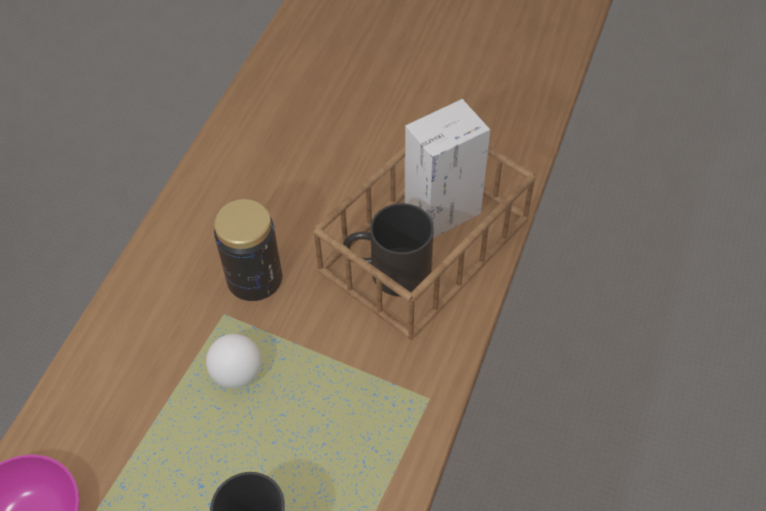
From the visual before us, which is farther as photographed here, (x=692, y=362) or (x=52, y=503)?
(x=692, y=362)

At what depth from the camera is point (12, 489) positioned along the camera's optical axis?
112.4 cm

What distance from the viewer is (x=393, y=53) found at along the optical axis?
1545 millimetres

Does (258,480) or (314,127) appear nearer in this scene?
(258,480)

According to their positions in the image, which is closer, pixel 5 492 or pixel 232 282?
pixel 5 492

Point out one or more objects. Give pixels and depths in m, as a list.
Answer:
- mug (400, 236): 1.305 m
- ball (233, 361): 1.161 m

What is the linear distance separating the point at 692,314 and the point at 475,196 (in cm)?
107.4

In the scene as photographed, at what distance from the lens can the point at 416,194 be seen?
1.299 metres

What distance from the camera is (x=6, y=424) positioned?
2.066 metres

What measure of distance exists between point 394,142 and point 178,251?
355mm

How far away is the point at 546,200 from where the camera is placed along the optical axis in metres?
2.390

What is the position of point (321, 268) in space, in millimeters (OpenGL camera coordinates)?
(-82, -18, -1296)

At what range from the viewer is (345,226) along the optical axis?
4.204 feet

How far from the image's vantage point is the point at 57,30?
276.1 centimetres

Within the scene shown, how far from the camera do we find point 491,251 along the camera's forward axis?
51.54 inches

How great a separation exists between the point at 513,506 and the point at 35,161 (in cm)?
146.6

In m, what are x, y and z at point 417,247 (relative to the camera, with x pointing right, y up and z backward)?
(0.047, 0.011, -1.312)

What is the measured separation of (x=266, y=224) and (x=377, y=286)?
6.17 inches
